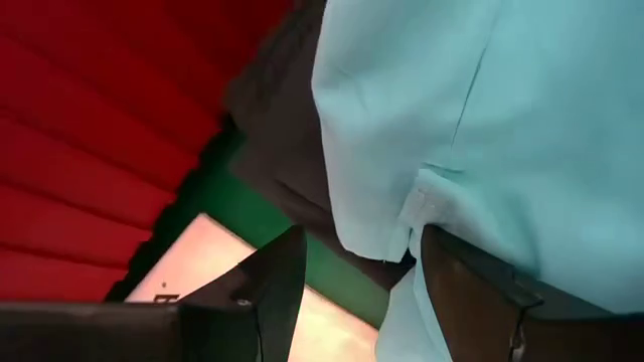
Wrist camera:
Of pixel <168, 178> and pixel <338, 313>, the more remote from the camera is pixel <168, 178>.
For pixel <496, 302> versus pixel <382, 195>, closer to the camera is pixel <496, 302>.
Pixel <164, 128> has a depth from the camera of 22.2 centimeters.
Of pixel <21, 21> and pixel <27, 166>, the one in front from the camera's view is pixel <21, 21>.
distance from pixel <164, 128> to pixel <21, 21> is roughly 8.8 centimeters
